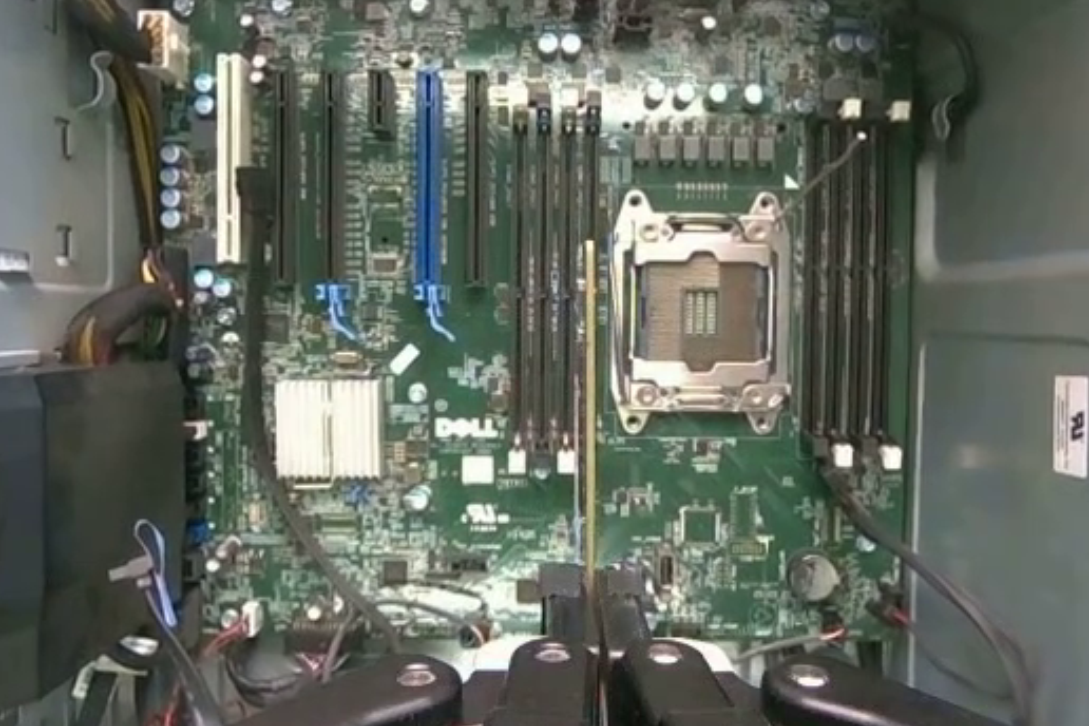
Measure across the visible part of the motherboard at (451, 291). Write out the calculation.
Physical size ≈ 30.4 cm
Endpoints: (196, 293), (909, 288)
Size in the image = sqrt((909 - 196)^2 + (293 - 288)^2) = 713 px
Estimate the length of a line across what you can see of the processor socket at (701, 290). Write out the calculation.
Physical size ≈ 8.4 cm
Endpoints: (701, 214), (701, 410)
Size in the image = 410 - 214 = 196 px
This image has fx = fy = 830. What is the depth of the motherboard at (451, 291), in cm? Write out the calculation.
Depth = focal length * physical size / size in the image = 830 * 30.4 / 713 = 35.4 cm
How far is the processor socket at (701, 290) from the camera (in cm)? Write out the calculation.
Depth = focal length * physical size / size in the image = 830 * 8.4 / 196 = 35.6 cm
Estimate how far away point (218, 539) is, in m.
0.362
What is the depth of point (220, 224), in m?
0.343
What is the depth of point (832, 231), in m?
0.355
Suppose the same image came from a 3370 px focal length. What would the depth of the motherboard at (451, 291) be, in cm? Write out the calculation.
Depth = focal length * physical size / size in the image = 3370 * 30.4 / 713 = 143.7 cm
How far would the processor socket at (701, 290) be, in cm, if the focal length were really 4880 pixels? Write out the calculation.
Depth = focal length * physical size / size in the image = 4880 * 8.4 / 196 = 209.1 cm
